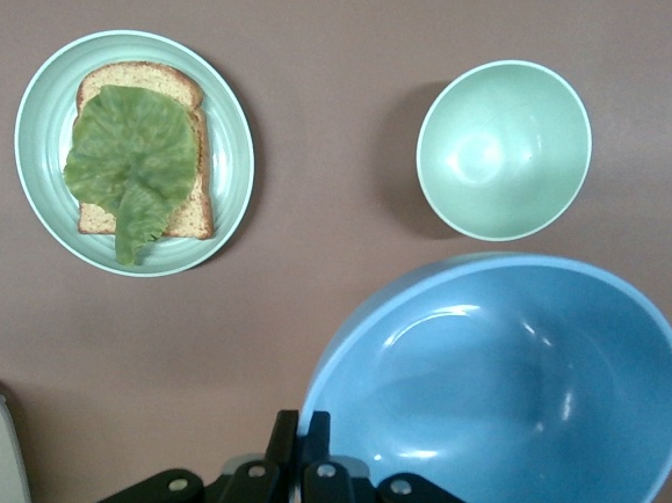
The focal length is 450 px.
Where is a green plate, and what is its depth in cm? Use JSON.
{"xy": [47, 113], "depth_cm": 37.7}
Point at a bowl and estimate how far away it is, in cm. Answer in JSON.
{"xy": [504, 141], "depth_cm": 38.7}
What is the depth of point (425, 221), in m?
0.412
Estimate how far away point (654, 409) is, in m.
0.156
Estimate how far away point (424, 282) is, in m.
0.129
